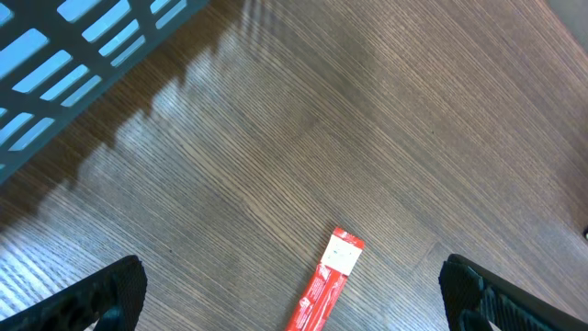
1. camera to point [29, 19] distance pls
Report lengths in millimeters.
109 millimeters
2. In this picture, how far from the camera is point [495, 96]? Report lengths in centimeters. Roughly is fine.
30 centimeters
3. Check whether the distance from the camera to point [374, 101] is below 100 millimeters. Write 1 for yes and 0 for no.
0
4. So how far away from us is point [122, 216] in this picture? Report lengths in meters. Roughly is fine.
0.23 meters
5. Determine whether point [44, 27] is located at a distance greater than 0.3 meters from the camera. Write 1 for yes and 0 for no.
0
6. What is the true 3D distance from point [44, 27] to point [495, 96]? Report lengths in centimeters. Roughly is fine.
36 centimeters
